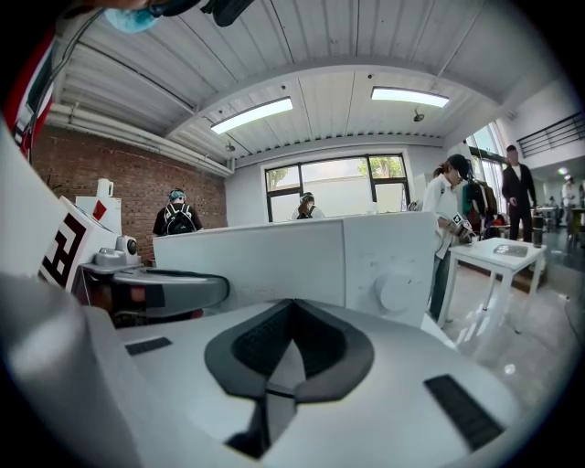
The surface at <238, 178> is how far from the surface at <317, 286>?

I'd say 3.99 m.

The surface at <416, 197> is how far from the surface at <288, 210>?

I'd say 2.97 m.

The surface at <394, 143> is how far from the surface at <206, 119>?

I'd say 3.86 m.

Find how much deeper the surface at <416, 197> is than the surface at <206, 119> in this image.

Roughly 0.63 m.

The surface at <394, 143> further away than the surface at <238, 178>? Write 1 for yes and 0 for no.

0

